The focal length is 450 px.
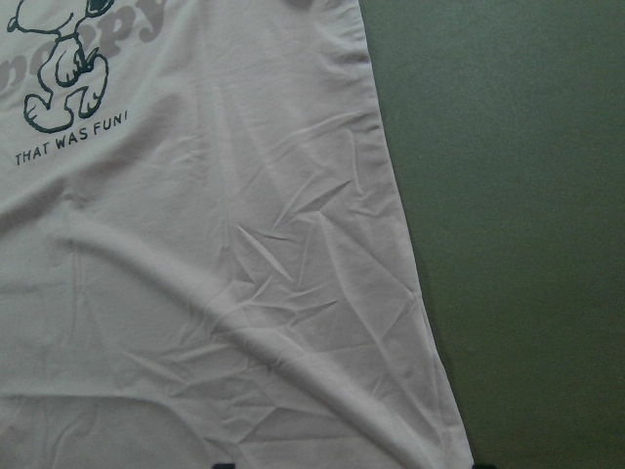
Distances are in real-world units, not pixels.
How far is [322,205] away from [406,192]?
52 millimetres

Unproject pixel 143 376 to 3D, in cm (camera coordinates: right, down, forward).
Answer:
(-11.0, 9.2, 29.0)

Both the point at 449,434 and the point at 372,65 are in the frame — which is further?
the point at 372,65

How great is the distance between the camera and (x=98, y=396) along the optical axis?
11.64 inches

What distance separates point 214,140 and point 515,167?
19.5cm

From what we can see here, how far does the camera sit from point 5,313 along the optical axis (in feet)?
1.09

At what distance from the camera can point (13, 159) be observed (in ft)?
1.21

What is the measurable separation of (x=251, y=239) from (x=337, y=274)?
0.202 ft

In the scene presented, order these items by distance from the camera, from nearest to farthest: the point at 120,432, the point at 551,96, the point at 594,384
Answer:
the point at 594,384, the point at 551,96, the point at 120,432

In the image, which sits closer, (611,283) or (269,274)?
(611,283)

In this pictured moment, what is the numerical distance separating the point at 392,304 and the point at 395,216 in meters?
0.05

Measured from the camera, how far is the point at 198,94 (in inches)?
12.91

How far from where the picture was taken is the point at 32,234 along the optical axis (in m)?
0.34

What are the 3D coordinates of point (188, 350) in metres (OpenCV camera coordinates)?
(-0.079, 0.074, 0.285)

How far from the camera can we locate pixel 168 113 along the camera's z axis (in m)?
0.33

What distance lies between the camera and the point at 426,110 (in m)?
0.28

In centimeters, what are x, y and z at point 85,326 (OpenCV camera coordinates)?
(-15.7, 6.5, 31.1)

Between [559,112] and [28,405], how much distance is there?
0.39 meters

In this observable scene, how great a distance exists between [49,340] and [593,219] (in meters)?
0.35

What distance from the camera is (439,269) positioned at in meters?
0.25

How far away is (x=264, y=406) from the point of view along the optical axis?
0.26 m

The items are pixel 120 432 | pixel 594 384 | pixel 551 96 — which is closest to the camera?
pixel 594 384
